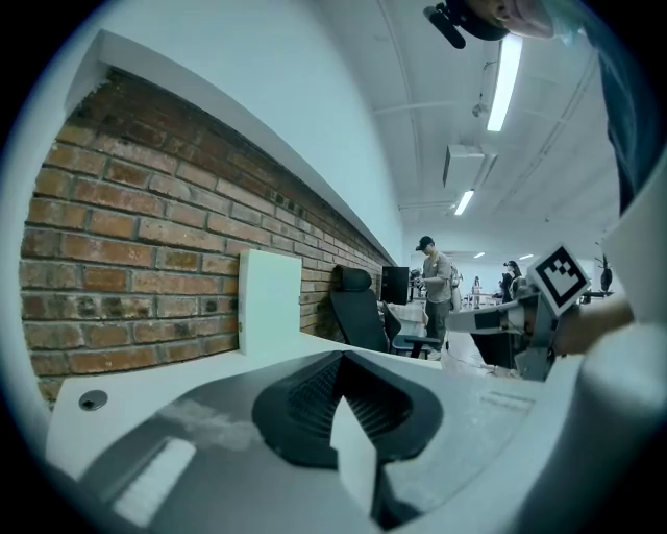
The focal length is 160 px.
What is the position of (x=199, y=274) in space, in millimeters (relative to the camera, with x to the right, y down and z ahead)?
(-371, 10, 339)

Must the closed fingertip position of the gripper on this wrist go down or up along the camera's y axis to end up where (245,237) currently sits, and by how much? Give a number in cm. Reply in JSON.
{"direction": "up", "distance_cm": 16.4}

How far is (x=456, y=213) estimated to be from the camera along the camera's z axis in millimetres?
3418

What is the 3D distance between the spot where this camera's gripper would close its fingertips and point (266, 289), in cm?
43.3

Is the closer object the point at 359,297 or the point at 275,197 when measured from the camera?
the point at 275,197

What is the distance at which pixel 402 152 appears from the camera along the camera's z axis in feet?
6.898

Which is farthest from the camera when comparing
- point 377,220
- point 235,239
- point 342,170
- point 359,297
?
point 377,220

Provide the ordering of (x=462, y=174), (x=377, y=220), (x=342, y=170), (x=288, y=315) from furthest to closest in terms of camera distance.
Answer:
(x=462, y=174)
(x=377, y=220)
(x=342, y=170)
(x=288, y=315)

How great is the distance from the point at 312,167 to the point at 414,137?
231.3cm

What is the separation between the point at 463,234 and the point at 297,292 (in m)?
5.149

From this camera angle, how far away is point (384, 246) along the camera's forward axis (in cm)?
179.4

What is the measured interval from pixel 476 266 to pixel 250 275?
5.623 meters

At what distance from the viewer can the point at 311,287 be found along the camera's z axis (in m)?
0.797

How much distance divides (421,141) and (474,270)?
13.077ft

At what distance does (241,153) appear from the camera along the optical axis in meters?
0.406

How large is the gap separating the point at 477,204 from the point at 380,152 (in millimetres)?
3404

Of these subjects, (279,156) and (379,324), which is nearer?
(279,156)

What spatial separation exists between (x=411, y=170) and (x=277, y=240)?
3.060 m

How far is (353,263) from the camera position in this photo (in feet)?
4.385

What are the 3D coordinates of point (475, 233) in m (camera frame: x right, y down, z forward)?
(4.048, -1.123, 3.693)

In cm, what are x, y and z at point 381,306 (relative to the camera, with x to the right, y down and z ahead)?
(50.2, 40.6, 175.3)

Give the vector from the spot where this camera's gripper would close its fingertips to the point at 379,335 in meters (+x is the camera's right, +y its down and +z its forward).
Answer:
(0.279, 0.394, 0.917)

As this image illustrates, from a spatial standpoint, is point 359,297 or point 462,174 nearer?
point 359,297

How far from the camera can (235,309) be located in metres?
0.434

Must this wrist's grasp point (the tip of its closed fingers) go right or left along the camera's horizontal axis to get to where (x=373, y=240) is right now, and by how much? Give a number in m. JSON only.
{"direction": "right", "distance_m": 0.340}

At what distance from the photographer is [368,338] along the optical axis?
91.7 cm

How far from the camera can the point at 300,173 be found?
1.878 ft
